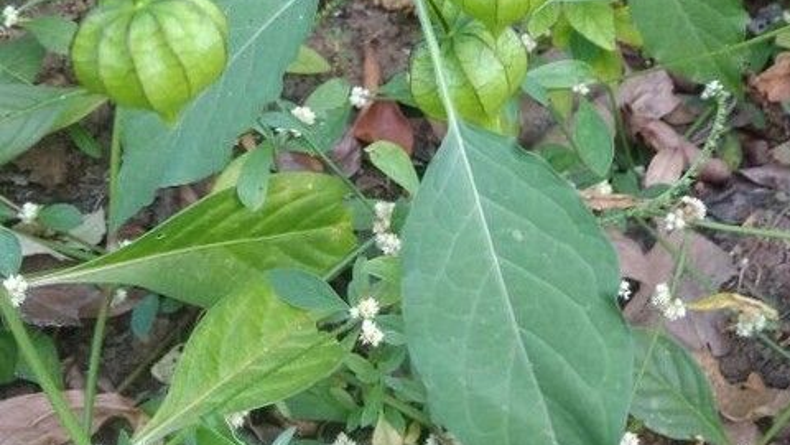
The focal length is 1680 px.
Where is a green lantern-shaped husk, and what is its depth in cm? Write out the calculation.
Location: (152, 46)
Opposite edges: (73, 65), (226, 28)
Size in the image = sqrt((226 - 73)^2 + (65 - 28)^2) = 157 px
Actual size: about 2.8 cm
Distance from the camera = focal length * actual size / size in the image = 1680 * 2.8 / 157 = 30.0 cm
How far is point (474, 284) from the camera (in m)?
0.338
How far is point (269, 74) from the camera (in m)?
0.376
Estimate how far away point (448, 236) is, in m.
0.344
